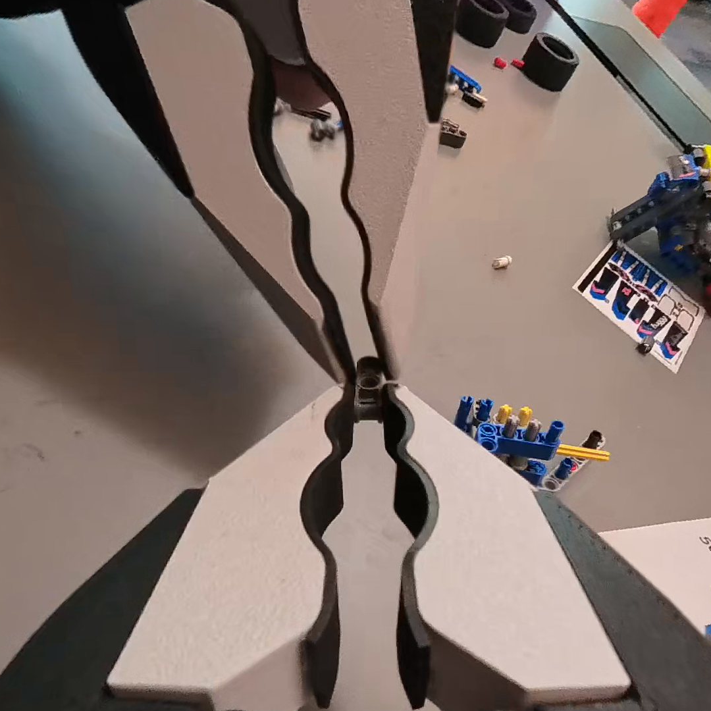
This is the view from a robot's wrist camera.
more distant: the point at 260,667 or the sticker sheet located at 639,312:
The sticker sheet located at 639,312.
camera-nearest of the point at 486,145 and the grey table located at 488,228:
The grey table located at 488,228.
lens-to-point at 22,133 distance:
250mm.
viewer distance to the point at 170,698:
58mm.
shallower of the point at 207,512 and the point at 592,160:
The point at 207,512.
